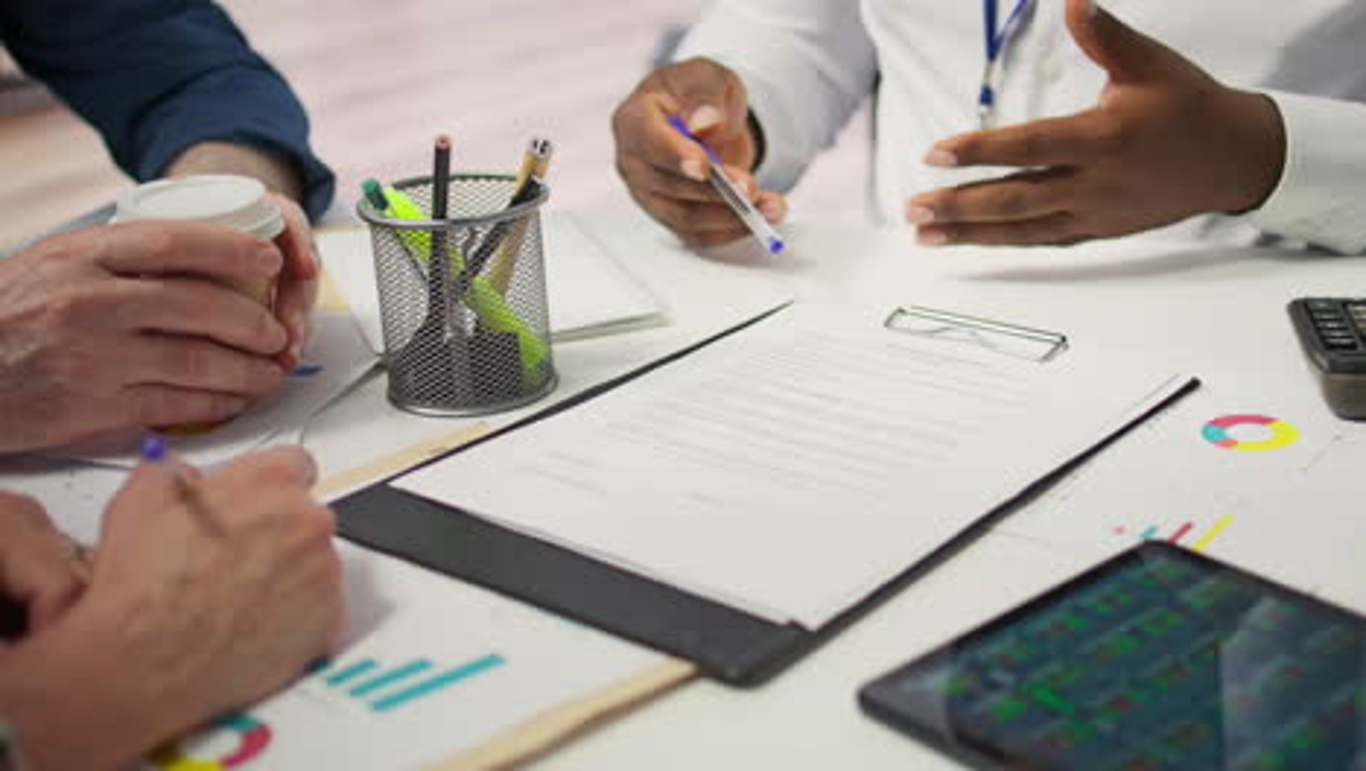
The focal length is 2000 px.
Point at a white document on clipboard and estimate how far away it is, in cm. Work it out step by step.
Position in the image: (798, 457)
Edge pixels: (401, 486), (1189, 386)
Size in the image = √((1189 - 401)² + (486 - 386)²) = 794 px
Physical size ≈ 33.8 cm
Distance from the camera = focal length × physical size / size in the image = 2000 × 33.8 / 794 = 85.1 cm
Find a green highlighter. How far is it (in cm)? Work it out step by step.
Position in the image: (477, 287)
Edge pixels: (369, 179), (544, 375)
Size in the image = √((544 - 369)² + (375 - 179)²) = 263 px
Physical size ≈ 12.1 cm
Distance from the camera = focal length × physical size / size in the image = 2000 × 12.1 / 263 = 92.0 cm
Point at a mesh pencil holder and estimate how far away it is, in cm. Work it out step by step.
Position in the image: (462, 296)
Edge pixels: (450, 179), (477, 413)
Size in the image = √((477 - 450)² + (413 - 179)²) = 236 px
Physical size ≈ 10.8 cm
Distance from the camera = focal length × physical size / size in the image = 2000 × 10.8 / 236 = 91.5 cm
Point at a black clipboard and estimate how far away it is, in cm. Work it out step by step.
Position in the image: (620, 588)
Edge pixels: (340, 530), (1192, 389)
Size in the image = √((1192 - 340)² + (530 - 389)²) = 864 px
Physical size ≈ 33.1 cm
Distance from the camera = focal length × physical size / size in the image = 2000 × 33.1 / 864 = 76.6 cm
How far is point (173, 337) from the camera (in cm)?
89.2
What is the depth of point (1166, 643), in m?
0.72
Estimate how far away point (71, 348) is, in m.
0.88
